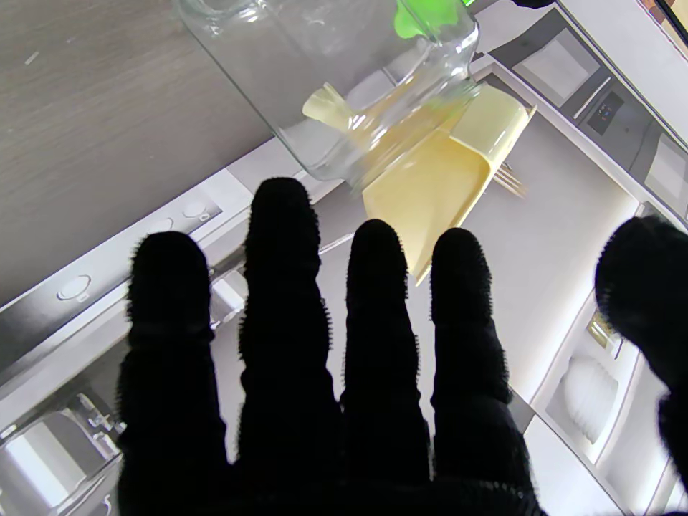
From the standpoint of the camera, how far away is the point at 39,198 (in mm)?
278

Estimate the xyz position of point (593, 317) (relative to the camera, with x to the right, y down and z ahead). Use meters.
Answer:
(0.380, 0.090, 0.583)

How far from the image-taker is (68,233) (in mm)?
354

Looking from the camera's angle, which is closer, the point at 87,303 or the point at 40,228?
the point at 40,228

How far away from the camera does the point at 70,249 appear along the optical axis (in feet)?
1.265

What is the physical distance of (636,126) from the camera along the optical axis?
0.829 metres

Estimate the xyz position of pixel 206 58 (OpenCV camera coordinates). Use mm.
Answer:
(-95, -139, 273)

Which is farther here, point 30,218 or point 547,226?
point 547,226

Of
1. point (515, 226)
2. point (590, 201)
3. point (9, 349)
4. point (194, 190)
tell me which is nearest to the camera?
point (9, 349)

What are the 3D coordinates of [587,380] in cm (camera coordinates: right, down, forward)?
(33.7, 17.0, 53.2)

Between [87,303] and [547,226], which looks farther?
[547,226]

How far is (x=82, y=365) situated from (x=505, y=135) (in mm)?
420

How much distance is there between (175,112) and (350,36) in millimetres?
187

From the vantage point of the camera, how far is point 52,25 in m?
0.172

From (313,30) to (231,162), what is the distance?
0.341 meters

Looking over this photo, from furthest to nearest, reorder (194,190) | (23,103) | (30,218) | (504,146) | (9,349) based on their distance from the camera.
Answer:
(194,190)
(9,349)
(30,218)
(23,103)
(504,146)

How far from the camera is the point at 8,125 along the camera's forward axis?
0.203 metres

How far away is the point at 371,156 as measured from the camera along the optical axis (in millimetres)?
191

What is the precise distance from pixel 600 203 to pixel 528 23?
454mm

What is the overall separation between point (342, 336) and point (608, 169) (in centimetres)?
63.1

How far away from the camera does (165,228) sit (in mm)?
456

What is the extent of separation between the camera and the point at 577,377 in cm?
52.7

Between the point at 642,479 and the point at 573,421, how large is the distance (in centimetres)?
13.7
